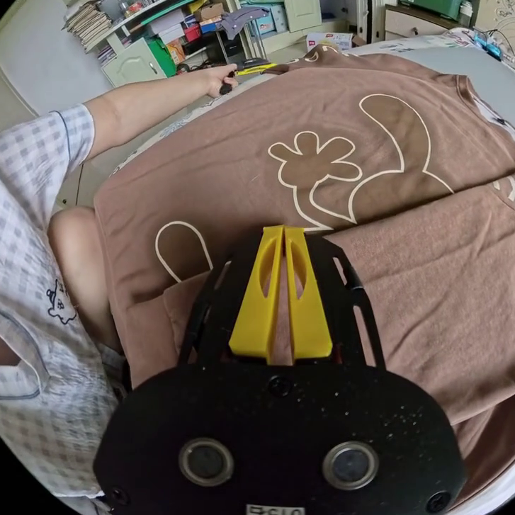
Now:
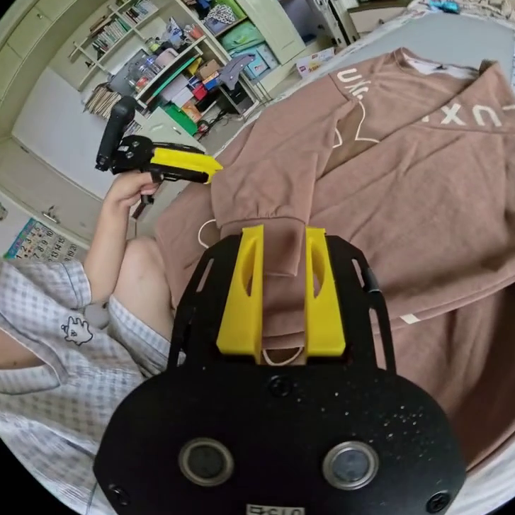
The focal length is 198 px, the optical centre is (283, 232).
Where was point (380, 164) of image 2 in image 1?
[454, 230]
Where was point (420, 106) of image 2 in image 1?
[486, 161]
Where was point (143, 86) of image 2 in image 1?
[134, 11]
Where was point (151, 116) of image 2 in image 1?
[131, 46]
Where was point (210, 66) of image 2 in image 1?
[215, 9]
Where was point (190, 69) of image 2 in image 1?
[192, 6]
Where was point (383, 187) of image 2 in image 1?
[455, 267]
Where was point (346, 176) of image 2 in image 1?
[416, 233]
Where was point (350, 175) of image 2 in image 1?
[420, 233]
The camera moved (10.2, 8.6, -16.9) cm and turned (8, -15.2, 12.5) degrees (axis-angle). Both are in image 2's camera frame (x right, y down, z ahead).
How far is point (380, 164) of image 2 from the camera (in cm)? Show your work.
In image 1: (454, 230)
Lens distortion: too large to triangulate
Depth by eye ~ 31.3 cm
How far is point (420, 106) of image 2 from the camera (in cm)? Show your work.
In image 1: (486, 161)
Lens distortion: too large to triangulate
Depth by eye ~ 32.9 cm
